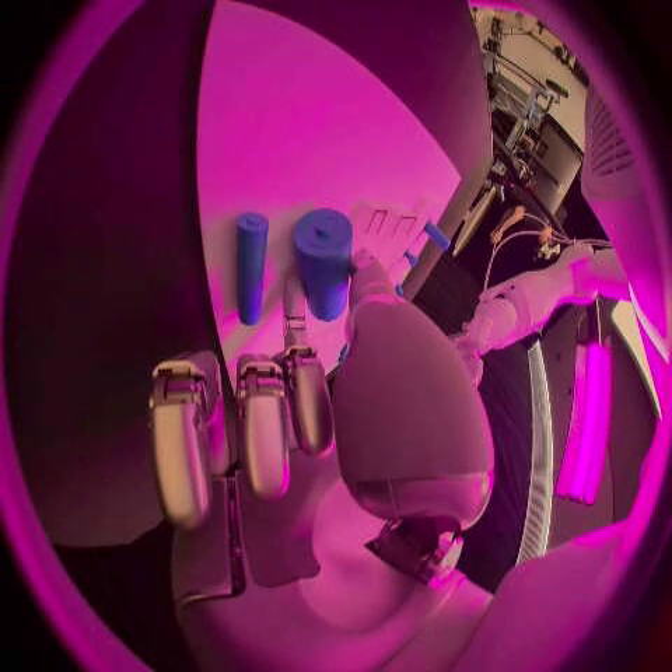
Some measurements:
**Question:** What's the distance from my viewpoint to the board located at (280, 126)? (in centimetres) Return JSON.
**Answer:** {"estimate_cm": 6.2}

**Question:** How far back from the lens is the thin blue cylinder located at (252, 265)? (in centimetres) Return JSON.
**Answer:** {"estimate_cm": 8.1}

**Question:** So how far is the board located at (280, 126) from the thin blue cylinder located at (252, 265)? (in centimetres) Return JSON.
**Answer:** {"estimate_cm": 5.3}

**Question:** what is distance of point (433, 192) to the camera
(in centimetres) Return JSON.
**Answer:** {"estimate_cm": 20.6}

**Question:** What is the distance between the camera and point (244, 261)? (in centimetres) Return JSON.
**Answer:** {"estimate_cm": 7.9}

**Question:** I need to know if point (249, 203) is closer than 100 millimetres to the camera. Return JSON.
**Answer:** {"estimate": true}

